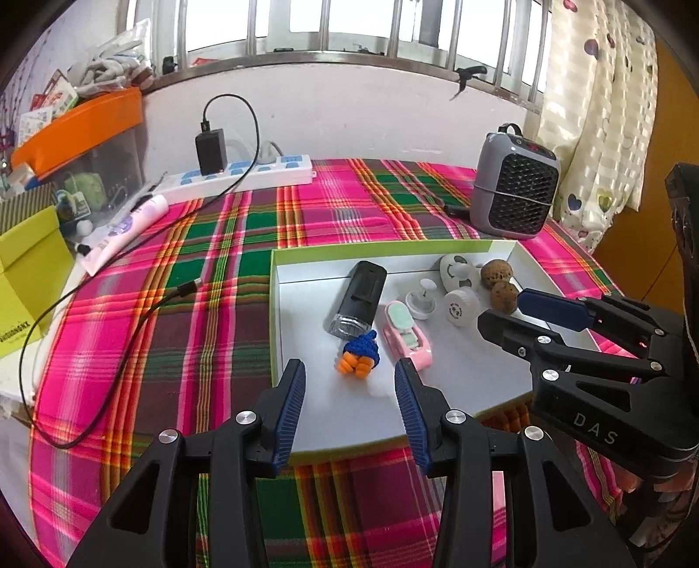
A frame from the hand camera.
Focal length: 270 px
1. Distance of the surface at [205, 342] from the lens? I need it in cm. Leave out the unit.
17.6
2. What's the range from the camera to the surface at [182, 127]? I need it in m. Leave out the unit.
0.376
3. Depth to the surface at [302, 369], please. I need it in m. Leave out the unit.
0.115
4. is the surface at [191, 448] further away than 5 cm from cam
yes
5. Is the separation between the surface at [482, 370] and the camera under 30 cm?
yes
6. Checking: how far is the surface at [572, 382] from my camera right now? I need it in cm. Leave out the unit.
6.9
